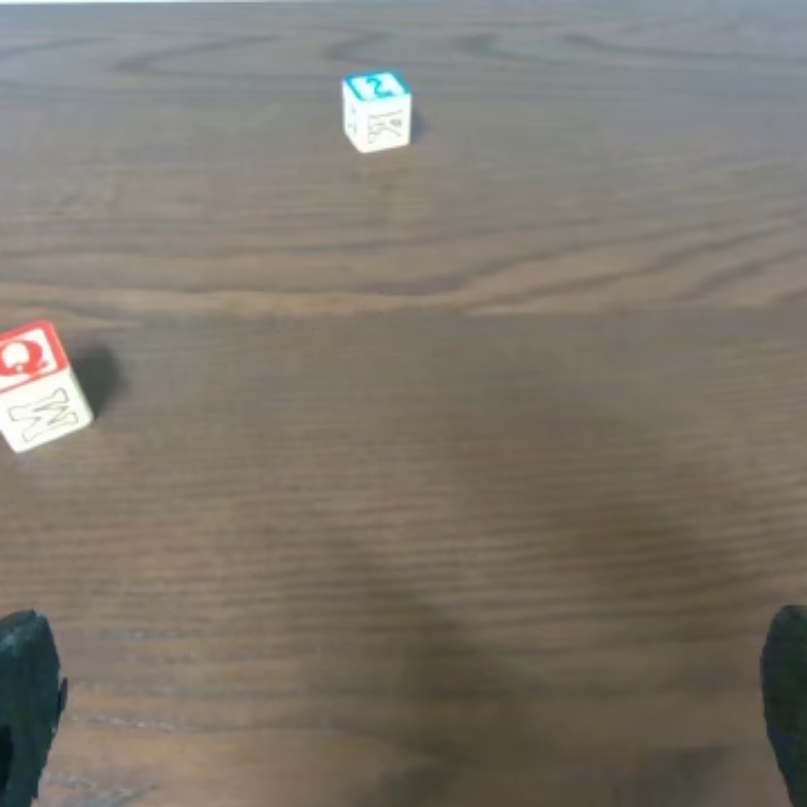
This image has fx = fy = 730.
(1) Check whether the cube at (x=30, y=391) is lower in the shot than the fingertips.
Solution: No.
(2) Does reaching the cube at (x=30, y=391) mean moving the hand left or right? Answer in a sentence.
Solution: To reach the cube at (x=30, y=391), the hand has to go left.
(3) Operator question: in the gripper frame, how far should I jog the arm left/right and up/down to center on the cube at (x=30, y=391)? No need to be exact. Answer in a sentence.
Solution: In the gripper's frame, pointing the fingers straight at the cube at (x=30, y=391) calls for a shift of 13cm left and 3cm down.
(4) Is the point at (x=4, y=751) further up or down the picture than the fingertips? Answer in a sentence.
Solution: The point at (x=4, y=751) is further down in the picture.
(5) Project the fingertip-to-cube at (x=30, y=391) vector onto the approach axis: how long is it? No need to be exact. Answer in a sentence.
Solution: The along-axis distance from the fingertips to the cube at (x=30, y=391) works out to 16cm.
